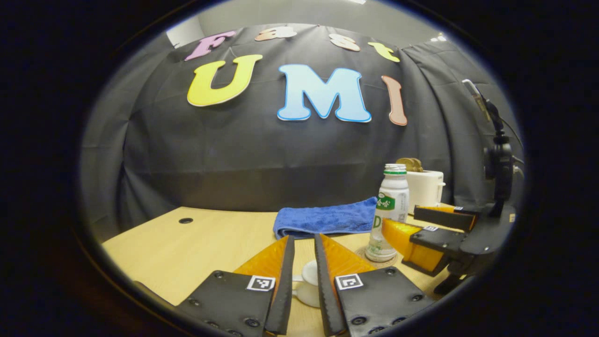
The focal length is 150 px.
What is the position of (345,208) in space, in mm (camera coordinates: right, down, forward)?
(156, 147, 528)

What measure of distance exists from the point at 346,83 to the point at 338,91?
7.0cm

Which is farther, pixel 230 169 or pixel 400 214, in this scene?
pixel 230 169

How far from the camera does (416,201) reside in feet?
1.30

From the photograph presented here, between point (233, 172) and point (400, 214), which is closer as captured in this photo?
point (400, 214)

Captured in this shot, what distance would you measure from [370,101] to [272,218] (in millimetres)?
696

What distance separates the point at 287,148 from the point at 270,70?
42.0 centimetres

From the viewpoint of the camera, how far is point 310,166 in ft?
1.88

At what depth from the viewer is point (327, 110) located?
54.7 cm

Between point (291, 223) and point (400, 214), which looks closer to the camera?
point (400, 214)

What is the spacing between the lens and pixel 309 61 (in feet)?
1.71

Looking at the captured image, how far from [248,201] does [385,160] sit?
0.62m

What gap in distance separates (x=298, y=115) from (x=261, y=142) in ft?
0.60

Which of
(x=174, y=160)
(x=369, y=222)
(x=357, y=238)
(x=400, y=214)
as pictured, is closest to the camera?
(x=400, y=214)

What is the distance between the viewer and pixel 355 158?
587 millimetres

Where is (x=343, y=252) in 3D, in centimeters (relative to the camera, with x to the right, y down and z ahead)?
(3.2, 7.1, 10.1)

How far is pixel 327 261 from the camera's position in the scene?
0.291 feet

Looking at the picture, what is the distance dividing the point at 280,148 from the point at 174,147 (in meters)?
0.48

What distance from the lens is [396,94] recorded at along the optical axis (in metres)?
0.57

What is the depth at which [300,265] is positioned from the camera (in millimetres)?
250

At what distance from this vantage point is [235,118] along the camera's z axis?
516 millimetres

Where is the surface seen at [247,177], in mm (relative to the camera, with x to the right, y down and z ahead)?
(-214, 19, 553)

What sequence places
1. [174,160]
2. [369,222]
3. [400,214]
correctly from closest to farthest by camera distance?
[400,214], [369,222], [174,160]
